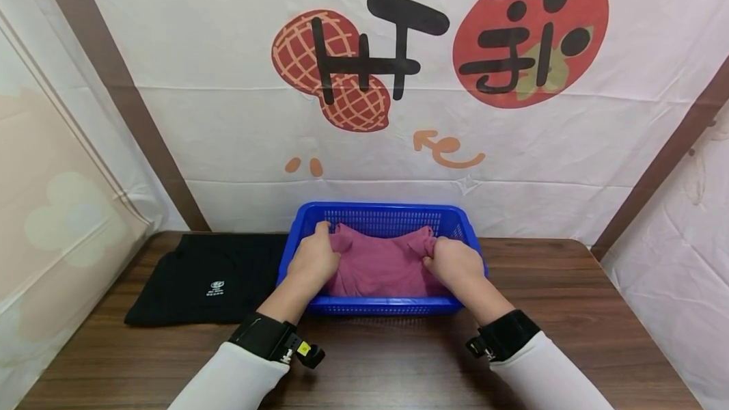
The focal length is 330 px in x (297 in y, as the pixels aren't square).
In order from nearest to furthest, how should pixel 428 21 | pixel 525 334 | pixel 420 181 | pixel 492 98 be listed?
pixel 525 334
pixel 428 21
pixel 492 98
pixel 420 181

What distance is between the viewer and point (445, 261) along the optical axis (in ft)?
1.69

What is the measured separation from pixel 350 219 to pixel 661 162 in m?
0.64

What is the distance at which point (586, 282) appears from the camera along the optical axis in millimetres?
670

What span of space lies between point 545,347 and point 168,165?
0.69 meters

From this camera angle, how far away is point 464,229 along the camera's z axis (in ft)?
2.13

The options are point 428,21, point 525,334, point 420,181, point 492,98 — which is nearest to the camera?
point 525,334

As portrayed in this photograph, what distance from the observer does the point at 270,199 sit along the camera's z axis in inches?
27.02

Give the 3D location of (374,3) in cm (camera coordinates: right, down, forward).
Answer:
(1.4, -30.5, 45.2)

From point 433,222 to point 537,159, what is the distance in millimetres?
256

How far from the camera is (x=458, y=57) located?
0.51 m

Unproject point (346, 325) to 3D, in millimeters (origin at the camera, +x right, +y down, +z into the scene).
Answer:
(-31, 239, 586)

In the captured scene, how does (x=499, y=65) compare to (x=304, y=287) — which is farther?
(x=499, y=65)

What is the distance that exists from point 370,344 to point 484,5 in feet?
1.99

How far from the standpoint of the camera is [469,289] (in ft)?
1.53

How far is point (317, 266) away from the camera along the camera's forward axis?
19.14 inches

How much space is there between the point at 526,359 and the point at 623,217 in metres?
0.54

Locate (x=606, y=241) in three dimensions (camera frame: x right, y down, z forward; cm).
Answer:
(60.8, 10.3, 78.0)

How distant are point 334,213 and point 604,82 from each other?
0.55 meters

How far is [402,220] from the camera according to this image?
725 mm

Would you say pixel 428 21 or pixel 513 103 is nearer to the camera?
pixel 428 21

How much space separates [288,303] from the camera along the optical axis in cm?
44.8

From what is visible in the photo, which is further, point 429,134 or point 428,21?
point 429,134
